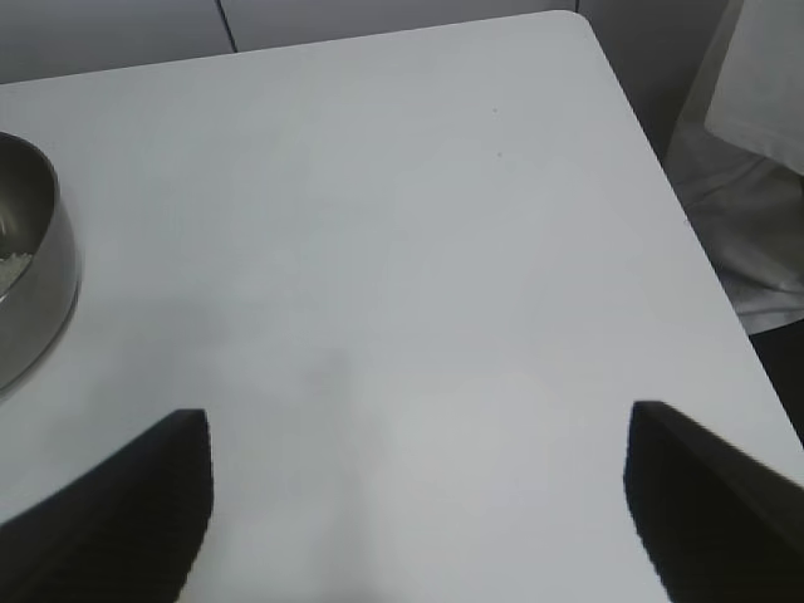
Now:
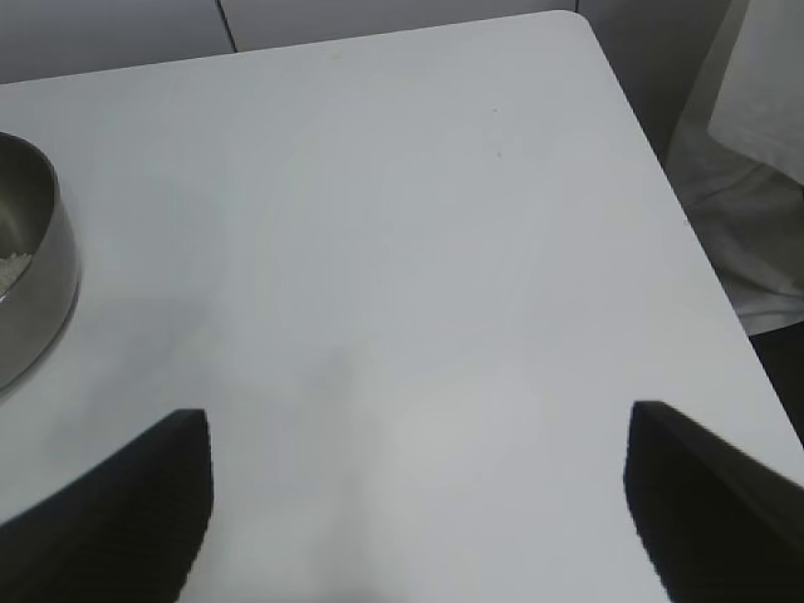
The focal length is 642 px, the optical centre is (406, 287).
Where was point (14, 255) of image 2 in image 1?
[14, 255]
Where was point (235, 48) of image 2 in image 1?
[235, 47]
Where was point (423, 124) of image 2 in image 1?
[423, 124]
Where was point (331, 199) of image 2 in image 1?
[330, 198]
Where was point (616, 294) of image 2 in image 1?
[615, 292]
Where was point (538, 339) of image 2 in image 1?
[537, 338]
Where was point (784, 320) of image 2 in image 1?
[785, 318]
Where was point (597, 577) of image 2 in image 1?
[597, 575]
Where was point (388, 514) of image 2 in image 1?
[388, 512]
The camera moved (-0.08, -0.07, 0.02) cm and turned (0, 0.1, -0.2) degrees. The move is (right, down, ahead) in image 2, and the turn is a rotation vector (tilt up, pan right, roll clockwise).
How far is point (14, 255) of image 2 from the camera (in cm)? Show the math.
Match in image 1: (14, 255)
Lens distortion: small
Without the rotation = (14, 255) rotated by (0, -0.1, 0.2) degrees = (13, 254)
Parallax in x = 13 − 14 = -1 px, too small to triangulate
Depth by eye ≈ 47.3 cm
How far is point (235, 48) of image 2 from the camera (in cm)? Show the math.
Match in image 1: (235, 47)
Lens distortion: small
Without the rotation = (235, 47) rotated by (0, -0.1, 0.2) degrees = (235, 46)
Parallax in y = 46 − 48 = -2 px, too small to triangulate
Depth by eye ≈ 69.4 cm
